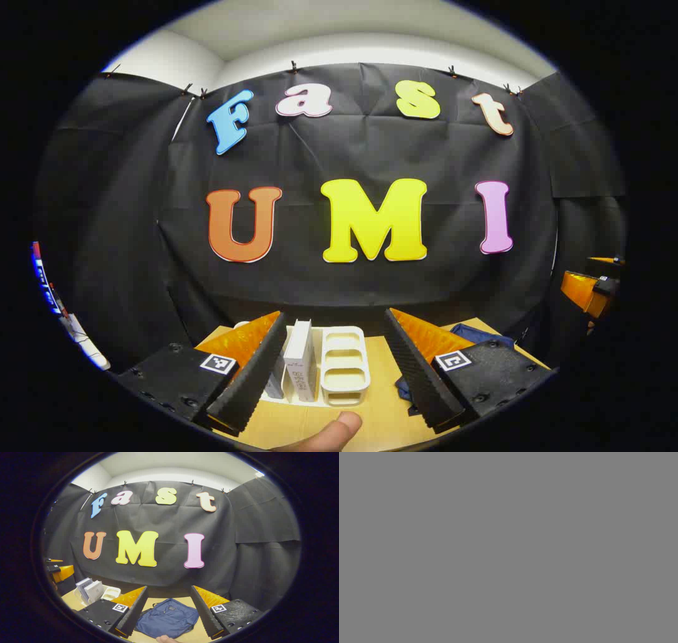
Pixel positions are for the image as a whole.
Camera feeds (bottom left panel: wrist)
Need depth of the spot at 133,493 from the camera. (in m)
0.647 meters

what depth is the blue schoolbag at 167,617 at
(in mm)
351 millimeters

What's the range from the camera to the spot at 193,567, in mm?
598 millimeters

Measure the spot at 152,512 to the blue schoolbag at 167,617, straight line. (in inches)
32.1 inches

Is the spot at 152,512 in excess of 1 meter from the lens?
no

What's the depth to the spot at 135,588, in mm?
609 millimeters

